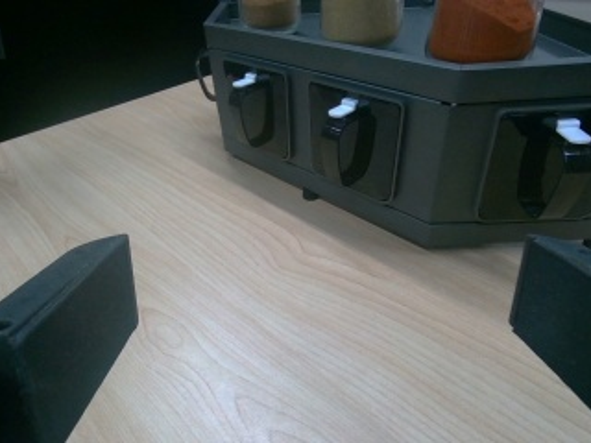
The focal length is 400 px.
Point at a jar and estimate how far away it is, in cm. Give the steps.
Location: (484, 30)
Opposite edges: (433, 31), (536, 31)
Span in the image = 536 - 433 = 103 px
True span: about 6.1 cm
Distance = focal length * true span / span in the image = 400 * 6.1 / 103 = 23.7 cm
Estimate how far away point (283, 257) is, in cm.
32.9
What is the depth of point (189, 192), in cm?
41.9
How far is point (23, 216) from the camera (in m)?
0.400
